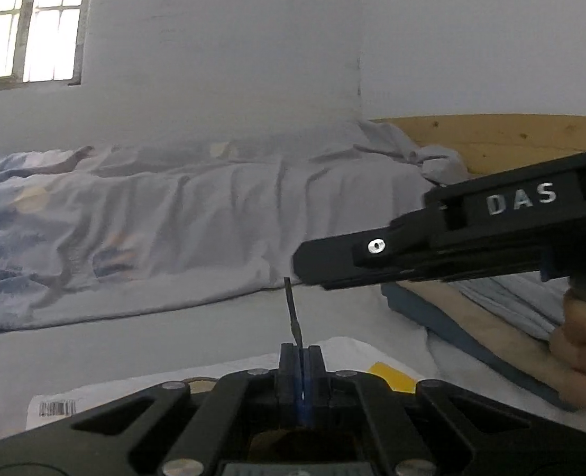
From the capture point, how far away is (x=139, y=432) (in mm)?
68

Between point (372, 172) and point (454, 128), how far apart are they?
0.431m

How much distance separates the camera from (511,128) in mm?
1043

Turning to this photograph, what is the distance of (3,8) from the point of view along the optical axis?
993mm

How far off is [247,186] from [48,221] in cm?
48.0

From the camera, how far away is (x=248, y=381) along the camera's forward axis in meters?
0.097

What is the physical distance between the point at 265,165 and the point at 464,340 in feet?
2.464

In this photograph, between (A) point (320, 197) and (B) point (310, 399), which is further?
(A) point (320, 197)

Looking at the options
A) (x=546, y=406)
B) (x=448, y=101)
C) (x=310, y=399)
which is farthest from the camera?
(x=448, y=101)

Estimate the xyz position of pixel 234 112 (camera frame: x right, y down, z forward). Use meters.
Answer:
(-0.221, -0.472, 1.422)

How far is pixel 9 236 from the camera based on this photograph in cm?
64.8

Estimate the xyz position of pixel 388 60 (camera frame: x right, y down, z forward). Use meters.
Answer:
(0.401, -0.756, 1.517)

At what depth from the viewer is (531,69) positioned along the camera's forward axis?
0.977m

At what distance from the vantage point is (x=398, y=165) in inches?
42.77

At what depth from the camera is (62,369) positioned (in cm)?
37.2

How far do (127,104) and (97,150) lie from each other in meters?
0.247

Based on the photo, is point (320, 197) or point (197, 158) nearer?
point (320, 197)

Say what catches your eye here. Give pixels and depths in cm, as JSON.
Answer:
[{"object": "wooden headboard", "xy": [489, 137], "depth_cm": 111.5}]
